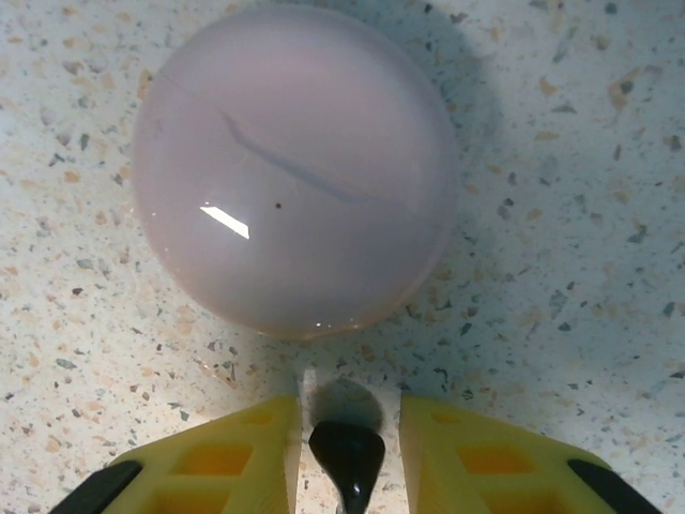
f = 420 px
the closed round pale lavender case at x=294, y=165 / the black earbud at x=346, y=457 distance (millimeters):
62
the black earbud at x=346, y=457 observed depth (millimeters):
87
viewer distance to the closed round pale lavender case at x=294, y=165 (millimeters):
55
more remote of the spot at pixel x=444, y=460 and the spot at pixel x=400, y=417:
spot at pixel x=400, y=417
